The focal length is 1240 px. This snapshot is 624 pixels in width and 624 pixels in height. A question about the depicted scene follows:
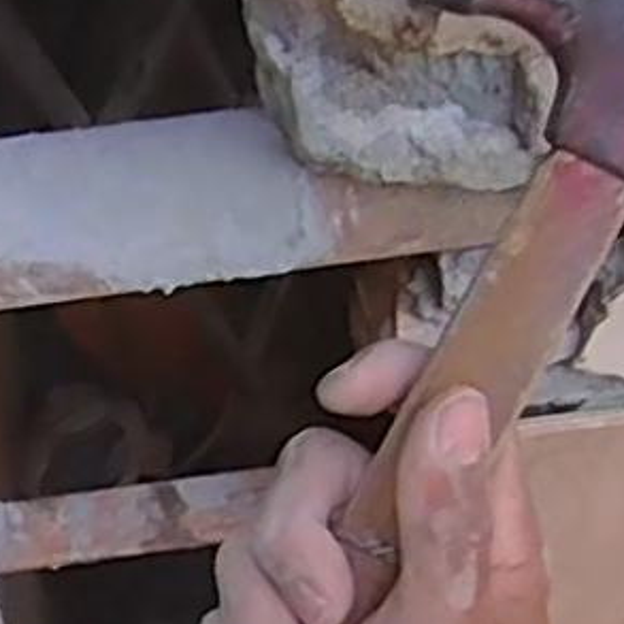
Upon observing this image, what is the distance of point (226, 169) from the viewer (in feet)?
1.739

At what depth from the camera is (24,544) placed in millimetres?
974

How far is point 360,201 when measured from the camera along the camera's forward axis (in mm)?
533

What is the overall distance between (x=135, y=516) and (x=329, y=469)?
692 millimetres

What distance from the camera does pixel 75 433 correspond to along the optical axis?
9.032 feet

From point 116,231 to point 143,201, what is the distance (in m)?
0.017

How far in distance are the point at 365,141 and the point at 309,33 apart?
1.90 inches

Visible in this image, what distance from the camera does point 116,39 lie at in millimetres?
2302

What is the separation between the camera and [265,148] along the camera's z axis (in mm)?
528

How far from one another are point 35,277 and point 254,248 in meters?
0.095

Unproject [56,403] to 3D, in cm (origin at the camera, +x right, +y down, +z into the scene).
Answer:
(-57.5, 20.6, 275.2)

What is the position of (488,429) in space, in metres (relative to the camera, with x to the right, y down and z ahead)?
(0.041, 0.028, 0.292)

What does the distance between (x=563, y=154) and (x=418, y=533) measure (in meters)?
0.094

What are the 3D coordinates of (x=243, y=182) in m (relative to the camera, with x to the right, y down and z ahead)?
(-0.029, -0.055, 0.530)

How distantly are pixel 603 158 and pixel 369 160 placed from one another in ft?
0.697

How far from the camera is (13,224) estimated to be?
20.37 inches

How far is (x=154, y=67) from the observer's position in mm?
2300

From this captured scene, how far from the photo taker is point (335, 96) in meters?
0.503
